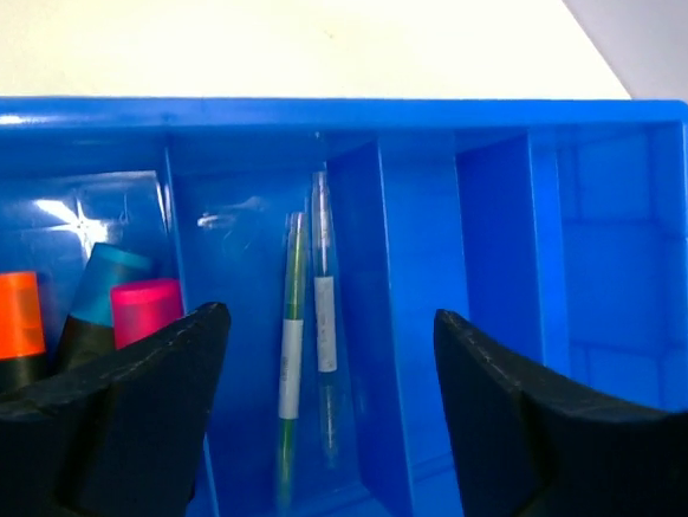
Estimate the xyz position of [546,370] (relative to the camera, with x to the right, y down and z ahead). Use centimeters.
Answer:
(4.1, 2.3, 9.2)

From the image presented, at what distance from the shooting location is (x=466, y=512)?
4.32 inches

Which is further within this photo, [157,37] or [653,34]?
[653,34]

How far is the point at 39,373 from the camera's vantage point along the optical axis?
0.180 m

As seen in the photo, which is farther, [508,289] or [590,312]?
[590,312]

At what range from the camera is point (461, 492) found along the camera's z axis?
4.45 inches

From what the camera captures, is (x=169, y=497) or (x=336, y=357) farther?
(x=336, y=357)

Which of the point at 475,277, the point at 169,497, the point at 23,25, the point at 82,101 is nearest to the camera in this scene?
the point at 169,497

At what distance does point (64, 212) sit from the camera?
197 mm

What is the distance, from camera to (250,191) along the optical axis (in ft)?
0.747

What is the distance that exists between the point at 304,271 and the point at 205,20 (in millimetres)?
129

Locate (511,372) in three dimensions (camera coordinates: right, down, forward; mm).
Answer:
(33, 22, 91)

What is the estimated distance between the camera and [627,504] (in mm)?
52

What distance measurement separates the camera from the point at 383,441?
22.0cm

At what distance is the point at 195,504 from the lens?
0.216m

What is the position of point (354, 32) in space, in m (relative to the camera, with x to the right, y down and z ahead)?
(0.005, -0.122, 0.251)

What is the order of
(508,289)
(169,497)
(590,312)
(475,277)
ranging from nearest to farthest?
(169,497) → (508,289) → (475,277) → (590,312)

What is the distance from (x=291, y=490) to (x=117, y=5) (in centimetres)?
24.7

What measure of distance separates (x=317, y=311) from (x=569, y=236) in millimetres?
179

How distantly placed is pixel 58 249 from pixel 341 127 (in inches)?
5.18

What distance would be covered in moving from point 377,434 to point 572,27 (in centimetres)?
29.1

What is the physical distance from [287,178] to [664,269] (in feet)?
0.687

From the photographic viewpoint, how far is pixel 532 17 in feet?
0.976
